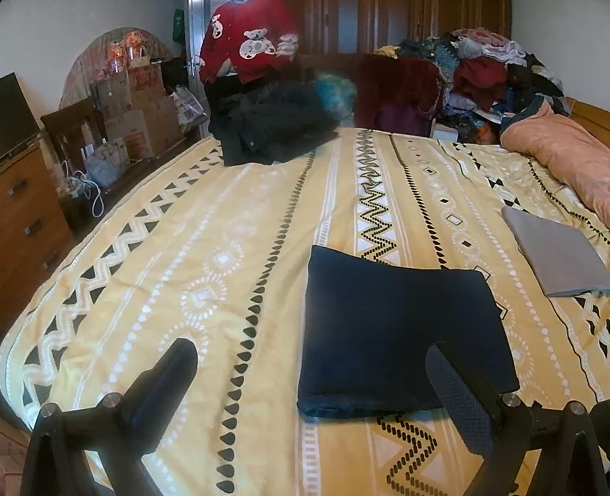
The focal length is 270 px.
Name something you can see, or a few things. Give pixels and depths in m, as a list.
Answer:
- yellow patterned bed (227, 244): 0.524 m

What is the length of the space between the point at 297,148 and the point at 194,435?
34.52 inches

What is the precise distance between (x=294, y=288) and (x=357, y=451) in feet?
0.87

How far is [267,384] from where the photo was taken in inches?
11.58

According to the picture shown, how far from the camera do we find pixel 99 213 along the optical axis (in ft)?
3.86

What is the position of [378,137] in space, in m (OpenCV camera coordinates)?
(0.337, -0.516, 1.161)

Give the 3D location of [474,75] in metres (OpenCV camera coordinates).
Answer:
(0.989, -1.052, 1.142)

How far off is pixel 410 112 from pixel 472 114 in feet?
1.37

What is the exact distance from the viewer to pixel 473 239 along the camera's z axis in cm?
55.5

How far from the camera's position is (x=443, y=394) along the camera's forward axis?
0.09 m

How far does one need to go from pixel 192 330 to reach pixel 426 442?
13.47 inches

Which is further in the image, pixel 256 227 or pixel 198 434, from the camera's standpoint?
pixel 256 227

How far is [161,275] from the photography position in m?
0.45

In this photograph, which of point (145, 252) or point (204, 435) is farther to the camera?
point (145, 252)

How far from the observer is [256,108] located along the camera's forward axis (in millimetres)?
818

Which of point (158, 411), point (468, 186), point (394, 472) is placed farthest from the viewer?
point (468, 186)

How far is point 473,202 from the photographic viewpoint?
0.69 metres

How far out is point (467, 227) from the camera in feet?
1.94
